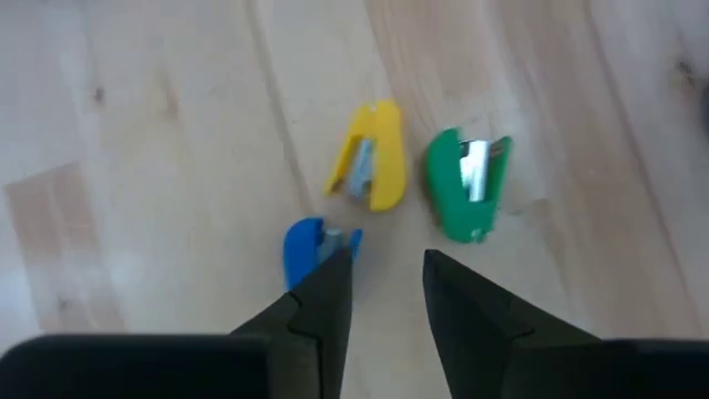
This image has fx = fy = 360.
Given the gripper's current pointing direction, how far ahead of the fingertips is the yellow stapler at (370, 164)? 0.028 meters
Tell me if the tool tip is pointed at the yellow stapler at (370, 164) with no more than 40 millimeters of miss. yes
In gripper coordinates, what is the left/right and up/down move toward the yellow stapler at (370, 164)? left 0.005 meters / up 0.023 meters
